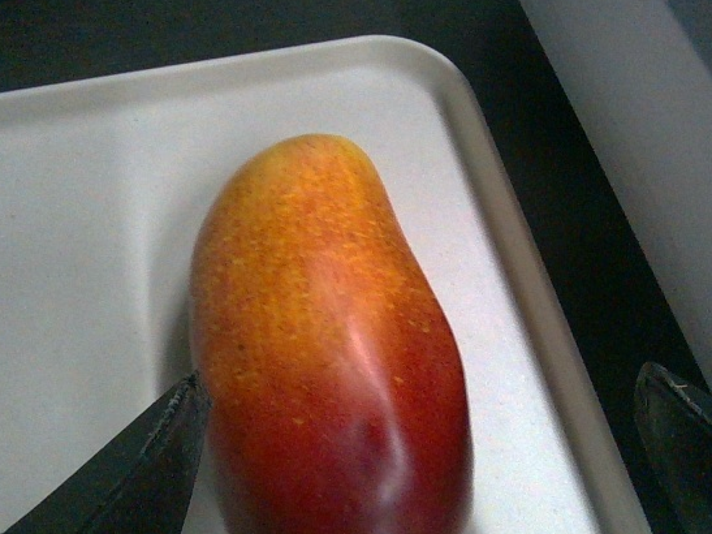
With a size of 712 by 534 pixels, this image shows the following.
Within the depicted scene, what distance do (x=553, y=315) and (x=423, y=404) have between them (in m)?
0.076

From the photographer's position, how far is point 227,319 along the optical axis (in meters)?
0.108

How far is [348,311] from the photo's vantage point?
0.108 meters

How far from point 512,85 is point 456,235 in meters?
0.069

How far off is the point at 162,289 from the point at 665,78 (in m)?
0.151

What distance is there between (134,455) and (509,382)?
111 millimetres

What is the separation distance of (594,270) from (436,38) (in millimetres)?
110

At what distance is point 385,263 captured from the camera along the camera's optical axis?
0.118m

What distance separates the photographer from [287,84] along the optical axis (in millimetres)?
196

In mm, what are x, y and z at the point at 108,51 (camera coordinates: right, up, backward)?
(-95, 83, -206)

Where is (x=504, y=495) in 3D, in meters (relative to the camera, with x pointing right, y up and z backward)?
(0.041, -0.064, -0.143)

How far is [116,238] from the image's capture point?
0.567 feet

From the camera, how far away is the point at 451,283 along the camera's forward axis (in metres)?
0.167

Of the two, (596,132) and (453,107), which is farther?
(453,107)

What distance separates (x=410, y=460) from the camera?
9.9 centimetres

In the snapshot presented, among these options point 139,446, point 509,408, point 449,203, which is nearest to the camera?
point 139,446

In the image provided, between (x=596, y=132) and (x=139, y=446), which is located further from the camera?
(x=596, y=132)

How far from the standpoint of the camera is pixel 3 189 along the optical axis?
180 millimetres

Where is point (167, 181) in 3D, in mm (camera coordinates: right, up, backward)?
(-64, 29, -181)

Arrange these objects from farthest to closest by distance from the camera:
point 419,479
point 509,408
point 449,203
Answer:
point 449,203 → point 509,408 → point 419,479

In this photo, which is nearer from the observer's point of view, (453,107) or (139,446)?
(139,446)

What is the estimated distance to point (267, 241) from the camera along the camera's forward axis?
116 millimetres

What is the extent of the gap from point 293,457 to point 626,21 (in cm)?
13.4
